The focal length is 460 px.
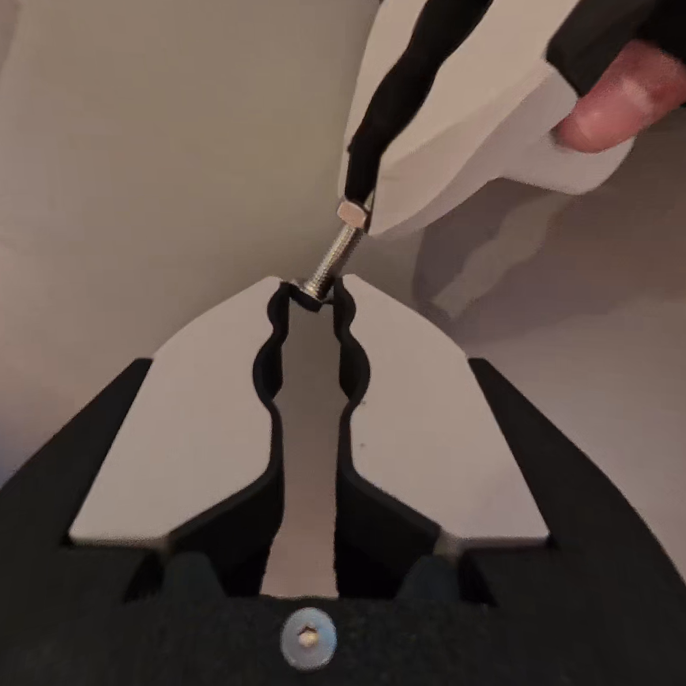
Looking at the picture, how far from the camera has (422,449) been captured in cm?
7.7

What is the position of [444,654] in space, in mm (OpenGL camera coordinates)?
(10, -32, -51)

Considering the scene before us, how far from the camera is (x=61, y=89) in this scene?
23.9cm

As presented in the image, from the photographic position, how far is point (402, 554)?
72mm

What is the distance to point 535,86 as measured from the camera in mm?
88

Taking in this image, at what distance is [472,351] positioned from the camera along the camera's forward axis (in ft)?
0.660

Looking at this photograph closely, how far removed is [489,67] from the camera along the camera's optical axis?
3.70 inches

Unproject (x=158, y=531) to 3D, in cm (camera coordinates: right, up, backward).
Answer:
(-2.5, -2.5, -6.3)

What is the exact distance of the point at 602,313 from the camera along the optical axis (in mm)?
190

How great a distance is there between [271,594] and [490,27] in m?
0.234

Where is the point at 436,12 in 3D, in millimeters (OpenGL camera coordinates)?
(23, 83, -113)

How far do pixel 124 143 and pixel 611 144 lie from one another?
22.5cm

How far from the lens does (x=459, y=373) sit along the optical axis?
0.303 feet

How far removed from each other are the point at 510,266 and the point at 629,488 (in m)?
0.098

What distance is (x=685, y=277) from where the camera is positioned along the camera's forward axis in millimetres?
183

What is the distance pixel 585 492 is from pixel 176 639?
5.8 centimetres
